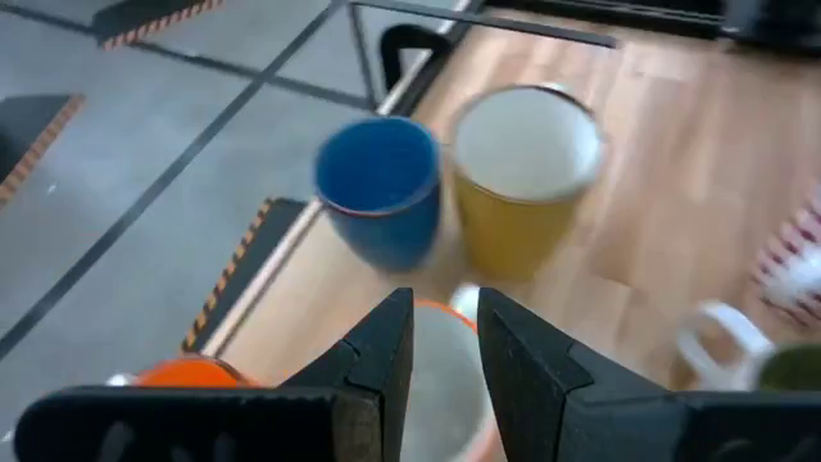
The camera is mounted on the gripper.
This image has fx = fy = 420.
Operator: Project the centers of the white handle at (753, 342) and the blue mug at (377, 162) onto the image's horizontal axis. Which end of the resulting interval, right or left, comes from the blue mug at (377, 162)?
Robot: left
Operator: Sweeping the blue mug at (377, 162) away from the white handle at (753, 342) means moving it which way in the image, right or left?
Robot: left
